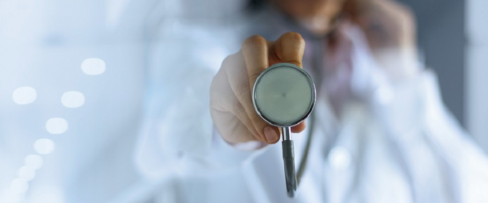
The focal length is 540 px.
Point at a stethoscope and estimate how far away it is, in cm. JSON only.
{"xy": [285, 110], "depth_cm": 38.2}
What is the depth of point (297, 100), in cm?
38.2
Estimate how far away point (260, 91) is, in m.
0.384
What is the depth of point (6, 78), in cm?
57.2
